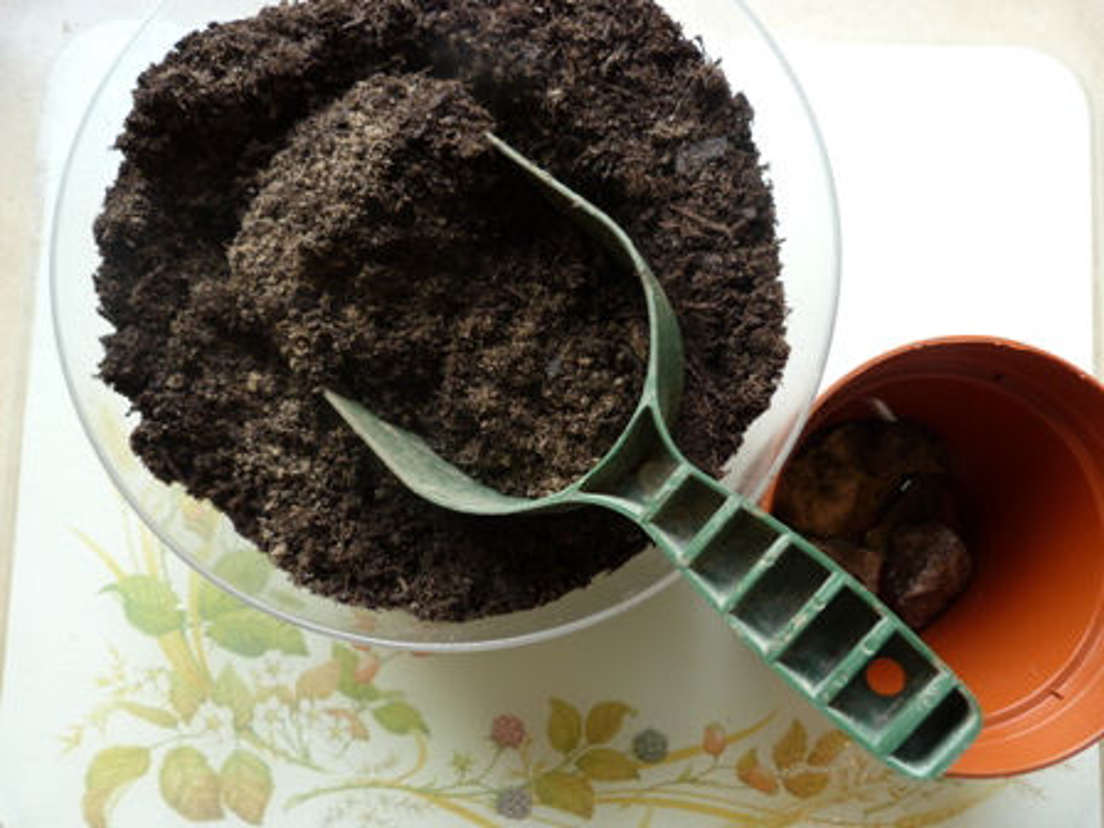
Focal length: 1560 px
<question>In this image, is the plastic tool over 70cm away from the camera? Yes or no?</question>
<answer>No</answer>
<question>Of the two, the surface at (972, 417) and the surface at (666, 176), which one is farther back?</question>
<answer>surface at (972, 417)</answer>
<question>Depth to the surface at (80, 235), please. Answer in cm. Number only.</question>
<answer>50.4</answer>
